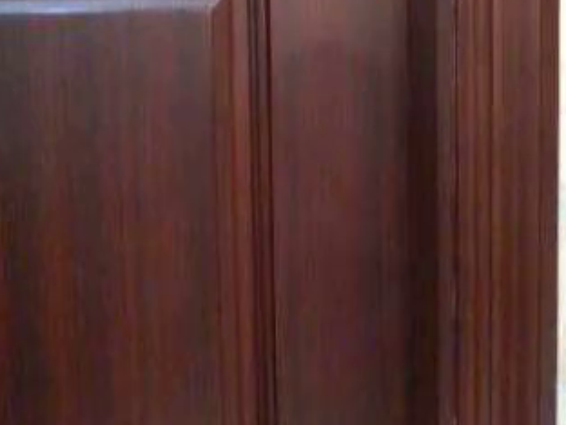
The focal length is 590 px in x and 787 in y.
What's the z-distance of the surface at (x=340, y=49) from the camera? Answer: 49.2 cm.
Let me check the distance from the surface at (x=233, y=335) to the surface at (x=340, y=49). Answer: 20.0 cm.
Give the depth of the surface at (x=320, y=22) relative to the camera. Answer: 49.2 cm.
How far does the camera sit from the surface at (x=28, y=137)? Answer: 50.3 cm.
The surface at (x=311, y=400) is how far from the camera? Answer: 49.9 cm.
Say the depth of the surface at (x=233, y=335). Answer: 50.2 cm.
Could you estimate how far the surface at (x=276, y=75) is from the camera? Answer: 49.5 cm.
